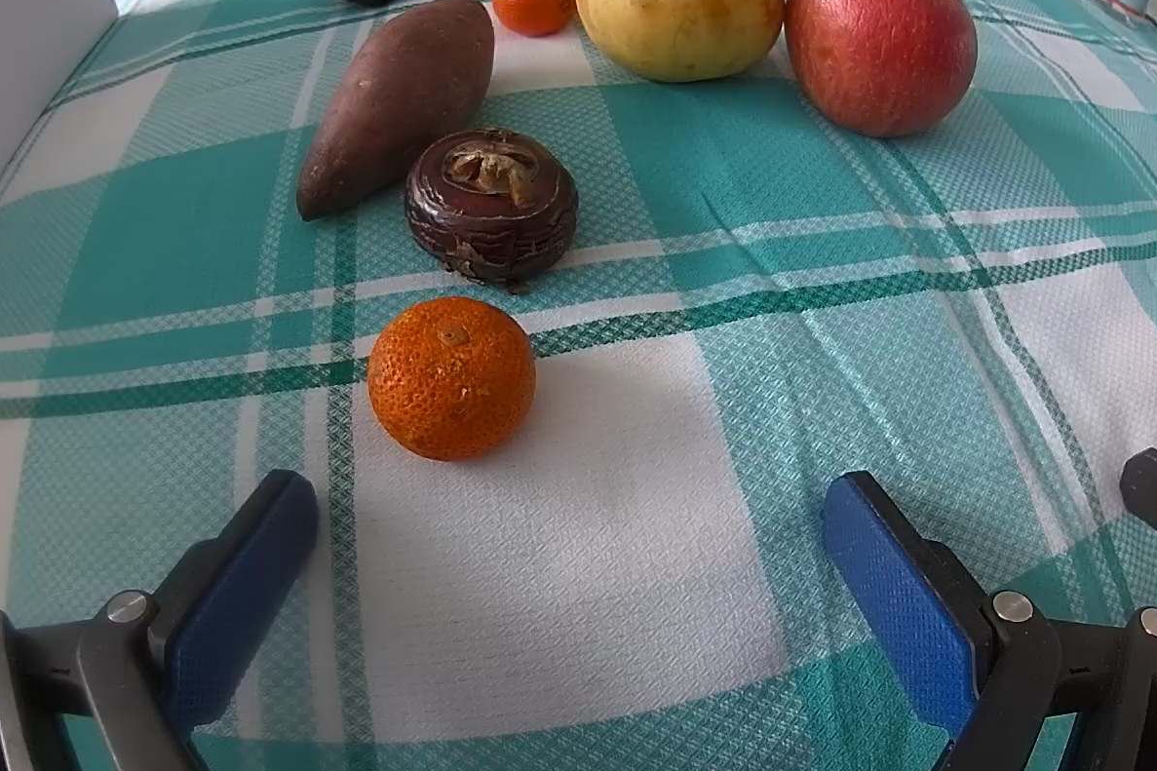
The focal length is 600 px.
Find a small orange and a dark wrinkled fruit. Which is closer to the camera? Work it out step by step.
Small orange: pixel (448, 375), depth: about 10.3 cm
Dark wrinkled fruit: pixel (486, 199), depth: about 13.1 cm
Compare the depths: 10.3 < 13.1
Closer to the camera: small orange
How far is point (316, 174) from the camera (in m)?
0.143
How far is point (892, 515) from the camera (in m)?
0.086
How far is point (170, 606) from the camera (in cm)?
6.1
